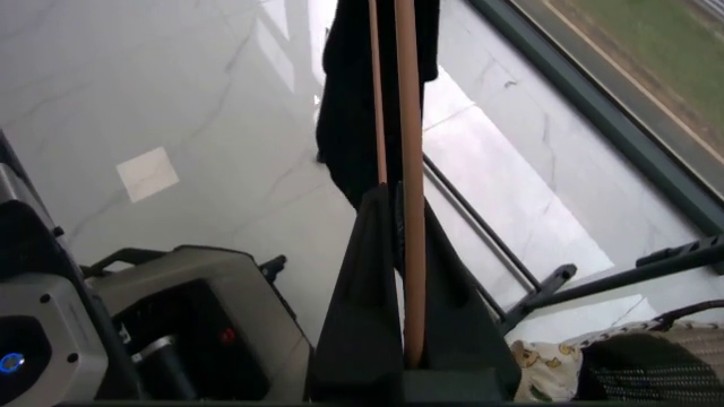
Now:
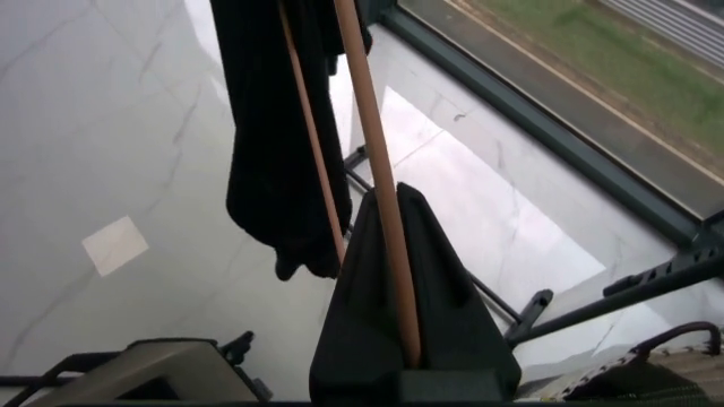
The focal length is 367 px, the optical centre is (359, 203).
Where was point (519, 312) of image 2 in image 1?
[540, 281]
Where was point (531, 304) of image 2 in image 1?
[553, 276]
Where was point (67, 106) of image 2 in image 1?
[126, 23]
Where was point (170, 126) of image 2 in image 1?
[222, 55]
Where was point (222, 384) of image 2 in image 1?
[257, 295]
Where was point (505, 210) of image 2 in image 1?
[541, 183]
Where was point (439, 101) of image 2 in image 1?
[491, 65]
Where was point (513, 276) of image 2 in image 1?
[539, 246]
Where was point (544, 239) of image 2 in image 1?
[577, 216]
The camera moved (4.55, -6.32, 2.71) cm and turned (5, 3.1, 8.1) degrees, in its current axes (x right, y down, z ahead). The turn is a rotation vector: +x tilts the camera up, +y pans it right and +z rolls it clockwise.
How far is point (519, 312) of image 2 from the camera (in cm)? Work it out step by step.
Same point in image 1: (540, 281)
Lens distortion: small
Corrected for the turn = (540, 281) rotated by (-5, -3.1, -8.1) degrees = (530, 288)
Parallax in y = 288 - 312 = -24 px
Pixels from centre = 288 - 203 = 85 px
Depth = (focal length × move down - pixels from centre × move ahead) / parallax = (367 × (-6.32) - 85 × 2.71) / (-24) = (-2319.44 - 230.35) / (-24) = -2549.79 / (-24) = 106.2 cm
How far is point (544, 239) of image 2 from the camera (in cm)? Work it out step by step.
Same point in image 1: (577, 216)
Lens distortion: small
Corrected for the turn = (577, 216) rotated by (-5, -3.1, -8.1) degrees = (554, 219)
Parallax in y = 219 - 239 = -20 px
Pixels from centre = 219 - 203 = 16 px
Depth = (focal length × move down - pixels from centre × move ahead) / parallax = (367 × (-6.32) - 16 × 2.71) / (-20) = (-2319.44 - 43.36) / (-20) = -2362.8 / (-20) = 118.1 cm
